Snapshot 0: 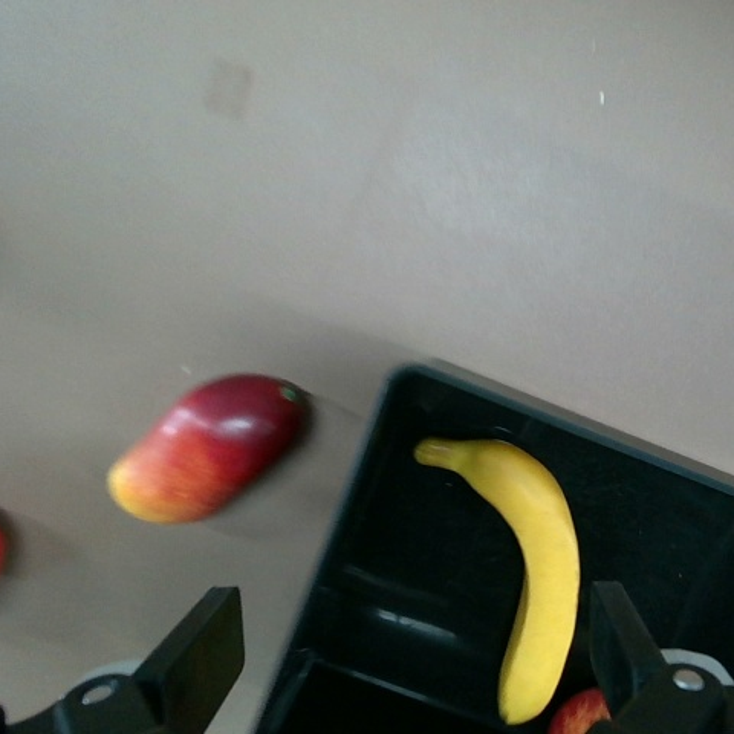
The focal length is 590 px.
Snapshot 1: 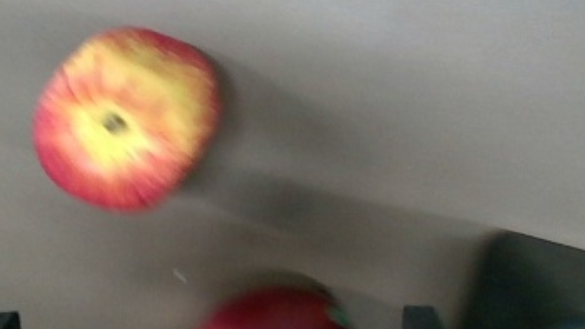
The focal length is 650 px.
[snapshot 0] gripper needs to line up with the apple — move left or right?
right
